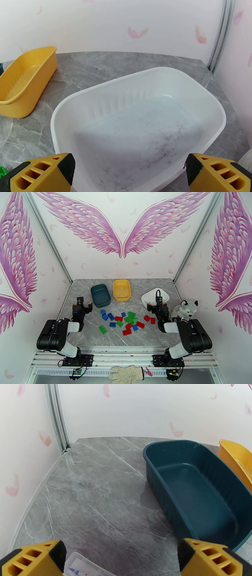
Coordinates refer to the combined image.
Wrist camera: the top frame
fingertips → the white tub at pixel (141, 126) = 13.6 cm.
